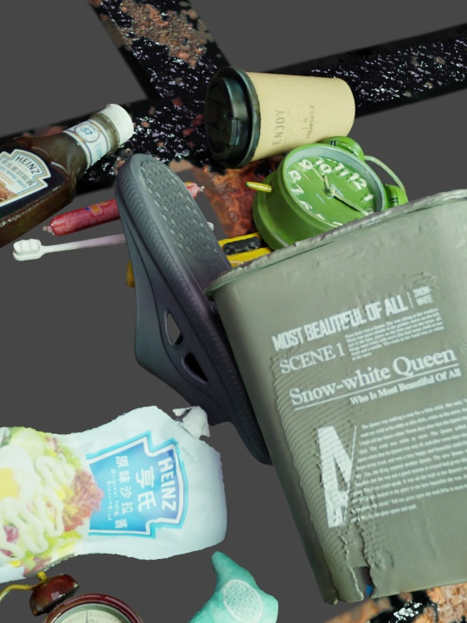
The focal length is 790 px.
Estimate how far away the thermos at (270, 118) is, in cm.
75.3
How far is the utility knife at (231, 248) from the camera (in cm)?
69.9
